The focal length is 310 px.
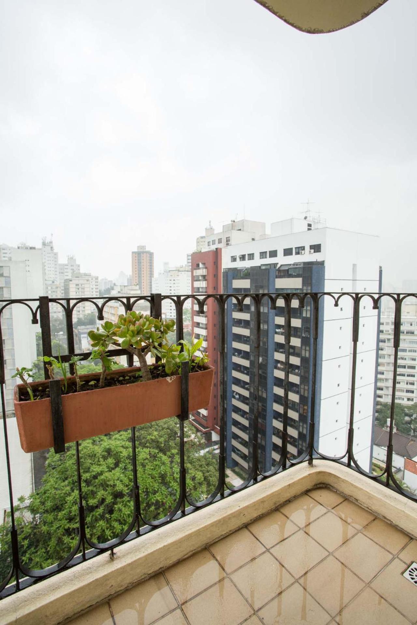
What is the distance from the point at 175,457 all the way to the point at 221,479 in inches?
365

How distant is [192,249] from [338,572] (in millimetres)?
20902

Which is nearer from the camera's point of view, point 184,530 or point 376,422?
point 184,530

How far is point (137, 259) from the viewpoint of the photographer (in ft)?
40.5

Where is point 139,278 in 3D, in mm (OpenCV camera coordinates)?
(-2658, -1326, 11789)

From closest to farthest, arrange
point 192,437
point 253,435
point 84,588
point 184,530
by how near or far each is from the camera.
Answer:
1. point 84,588
2. point 184,530
3. point 253,435
4. point 192,437

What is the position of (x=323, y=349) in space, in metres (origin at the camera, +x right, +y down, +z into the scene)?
(4.33, 1.40, 11.47)

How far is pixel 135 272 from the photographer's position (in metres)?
12.1

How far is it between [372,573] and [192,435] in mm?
10556

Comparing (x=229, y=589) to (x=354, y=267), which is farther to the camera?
(x=354, y=267)

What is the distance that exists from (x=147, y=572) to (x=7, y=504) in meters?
13.8

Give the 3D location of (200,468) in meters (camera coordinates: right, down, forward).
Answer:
(-0.24, 4.75, 9.27)

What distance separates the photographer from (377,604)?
3.14 ft

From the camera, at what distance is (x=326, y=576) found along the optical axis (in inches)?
41.6

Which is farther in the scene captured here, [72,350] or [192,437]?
[192,437]

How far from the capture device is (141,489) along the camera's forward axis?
6836 mm

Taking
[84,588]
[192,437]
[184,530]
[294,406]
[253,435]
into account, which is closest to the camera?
[84,588]

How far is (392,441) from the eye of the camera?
144 cm

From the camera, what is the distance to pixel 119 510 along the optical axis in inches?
258

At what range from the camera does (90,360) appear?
1014 millimetres

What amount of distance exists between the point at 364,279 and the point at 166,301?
12.7 m

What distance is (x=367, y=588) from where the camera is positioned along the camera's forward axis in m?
1.01

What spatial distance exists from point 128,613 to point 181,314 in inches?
37.9
